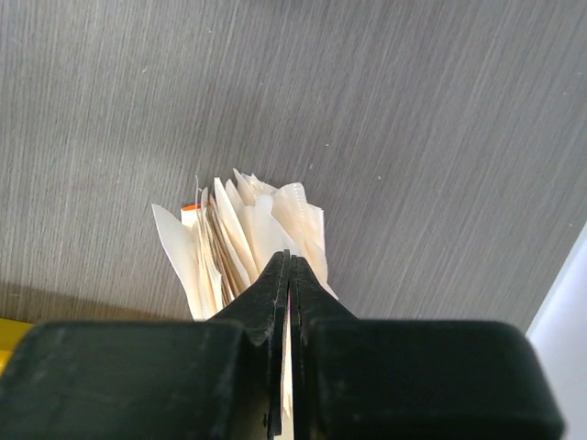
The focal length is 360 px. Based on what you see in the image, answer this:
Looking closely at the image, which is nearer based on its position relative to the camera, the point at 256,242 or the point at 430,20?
the point at 256,242

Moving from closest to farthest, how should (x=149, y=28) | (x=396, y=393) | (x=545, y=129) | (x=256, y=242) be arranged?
(x=396, y=393) < (x=256, y=242) < (x=149, y=28) < (x=545, y=129)

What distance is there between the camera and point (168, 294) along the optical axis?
30.3 cm

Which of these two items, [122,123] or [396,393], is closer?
[396,393]

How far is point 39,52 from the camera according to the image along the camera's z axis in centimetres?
22.8

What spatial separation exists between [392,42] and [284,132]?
111mm

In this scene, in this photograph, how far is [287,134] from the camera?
284mm

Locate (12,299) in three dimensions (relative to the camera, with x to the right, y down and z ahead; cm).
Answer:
(-21.7, 6.1, 27.3)

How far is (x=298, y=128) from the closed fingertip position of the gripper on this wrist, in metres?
0.163

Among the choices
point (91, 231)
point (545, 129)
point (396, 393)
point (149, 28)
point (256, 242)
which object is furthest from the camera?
point (545, 129)

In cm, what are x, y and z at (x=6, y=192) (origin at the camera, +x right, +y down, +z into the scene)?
(-20.2, -1.9, 24.9)

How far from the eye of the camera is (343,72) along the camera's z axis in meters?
0.280

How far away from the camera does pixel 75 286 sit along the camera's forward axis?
0.282 metres

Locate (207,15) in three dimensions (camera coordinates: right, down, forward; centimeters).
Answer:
(-6.0, -14.1, 24.4)

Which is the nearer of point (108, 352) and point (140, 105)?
point (108, 352)

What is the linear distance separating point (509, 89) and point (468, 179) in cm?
8.6

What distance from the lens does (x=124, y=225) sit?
0.905 feet

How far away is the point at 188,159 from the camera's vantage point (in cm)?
27.2

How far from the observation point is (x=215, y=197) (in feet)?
0.921

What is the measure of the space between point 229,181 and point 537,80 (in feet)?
0.962

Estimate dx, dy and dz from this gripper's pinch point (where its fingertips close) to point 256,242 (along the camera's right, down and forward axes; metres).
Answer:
(-0.019, -0.005, 0.051)

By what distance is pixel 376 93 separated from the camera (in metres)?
0.291

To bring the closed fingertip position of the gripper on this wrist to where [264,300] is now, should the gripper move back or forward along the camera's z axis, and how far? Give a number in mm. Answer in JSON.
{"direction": "back", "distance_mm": 55}

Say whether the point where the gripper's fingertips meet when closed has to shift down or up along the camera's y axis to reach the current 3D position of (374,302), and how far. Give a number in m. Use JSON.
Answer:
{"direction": "down", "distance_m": 0.066}

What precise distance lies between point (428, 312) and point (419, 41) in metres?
0.264

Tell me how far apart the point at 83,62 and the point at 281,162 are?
152mm

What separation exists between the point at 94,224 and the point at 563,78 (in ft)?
1.405
